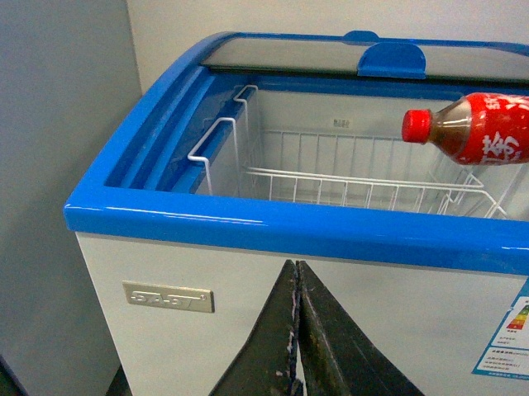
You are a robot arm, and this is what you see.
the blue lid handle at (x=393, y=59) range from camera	0.39 m
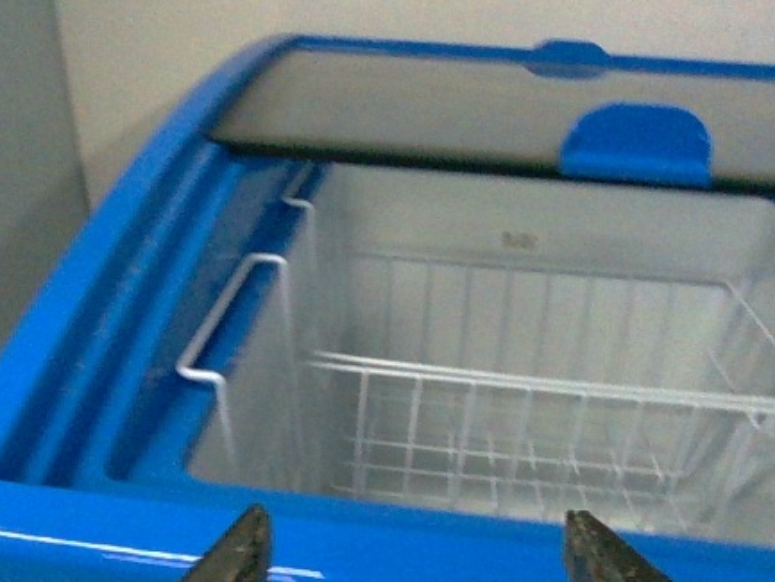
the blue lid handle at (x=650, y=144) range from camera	0.38 m
